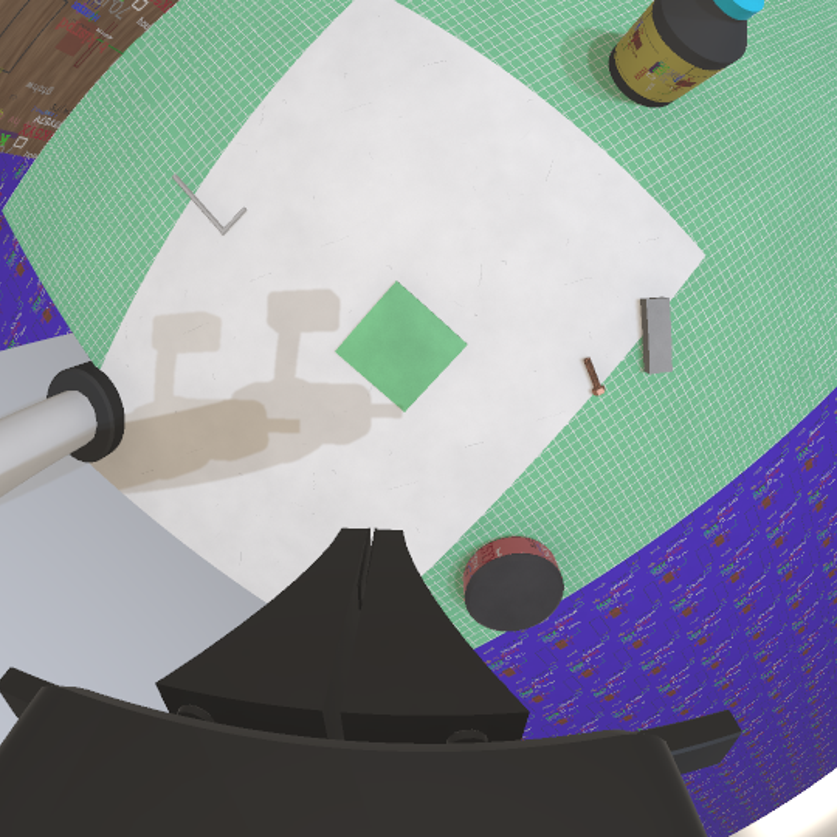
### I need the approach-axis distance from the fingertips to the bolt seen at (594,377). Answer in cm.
22.9 cm

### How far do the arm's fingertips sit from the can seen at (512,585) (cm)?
28.1 cm

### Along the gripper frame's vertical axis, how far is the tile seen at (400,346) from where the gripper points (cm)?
up: 1.3 cm

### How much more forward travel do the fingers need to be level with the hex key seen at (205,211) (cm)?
24.3 cm

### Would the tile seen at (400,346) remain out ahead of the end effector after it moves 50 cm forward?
no

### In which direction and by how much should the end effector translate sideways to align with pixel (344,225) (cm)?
left: 4.1 cm

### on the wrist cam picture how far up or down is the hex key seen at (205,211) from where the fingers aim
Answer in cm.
up: 12.3 cm

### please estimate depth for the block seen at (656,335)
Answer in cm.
32.4 cm

